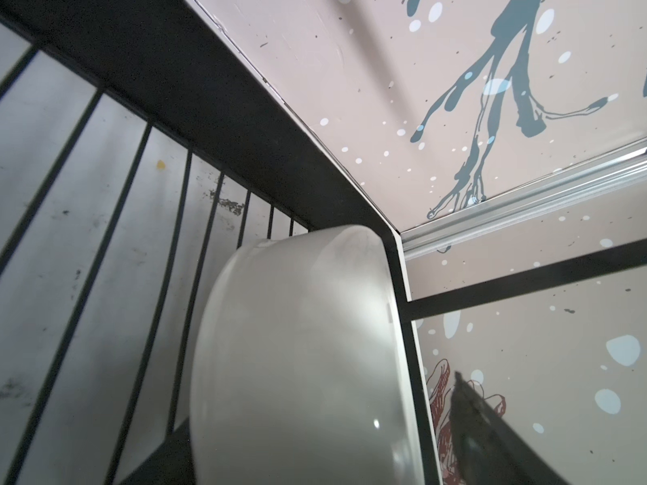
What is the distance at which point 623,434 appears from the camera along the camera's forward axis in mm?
280

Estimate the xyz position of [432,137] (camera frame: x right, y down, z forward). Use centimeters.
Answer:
(15.0, -13.5, 36.0)

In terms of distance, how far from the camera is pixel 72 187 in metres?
0.113

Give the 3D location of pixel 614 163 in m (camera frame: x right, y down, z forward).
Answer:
(0.420, -0.106, 0.358)

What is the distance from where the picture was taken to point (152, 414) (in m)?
0.111

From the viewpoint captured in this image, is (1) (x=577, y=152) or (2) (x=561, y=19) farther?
(1) (x=577, y=152)

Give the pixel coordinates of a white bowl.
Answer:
(294,357)

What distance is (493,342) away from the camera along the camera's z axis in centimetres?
39.4

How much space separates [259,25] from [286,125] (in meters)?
0.189

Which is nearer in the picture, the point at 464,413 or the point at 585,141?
the point at 464,413

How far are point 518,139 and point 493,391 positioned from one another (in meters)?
0.335

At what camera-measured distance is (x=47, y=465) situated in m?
0.087

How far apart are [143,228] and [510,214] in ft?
1.646

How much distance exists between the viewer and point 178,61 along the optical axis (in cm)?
11.1

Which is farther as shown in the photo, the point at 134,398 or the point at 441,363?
the point at 441,363

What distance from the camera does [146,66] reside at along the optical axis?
0.113 metres

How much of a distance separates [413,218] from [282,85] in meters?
0.311

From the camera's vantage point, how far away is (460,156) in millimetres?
383
